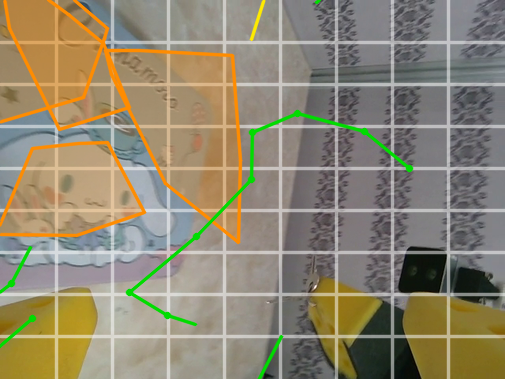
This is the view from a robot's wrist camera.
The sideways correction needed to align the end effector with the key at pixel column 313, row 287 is 0.042 m right.
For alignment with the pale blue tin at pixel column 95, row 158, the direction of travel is left.
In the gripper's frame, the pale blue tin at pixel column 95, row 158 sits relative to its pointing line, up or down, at 0.021 m up.
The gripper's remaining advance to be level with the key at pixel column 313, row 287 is 0.087 m.
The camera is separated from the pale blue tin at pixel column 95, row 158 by 0.148 m.
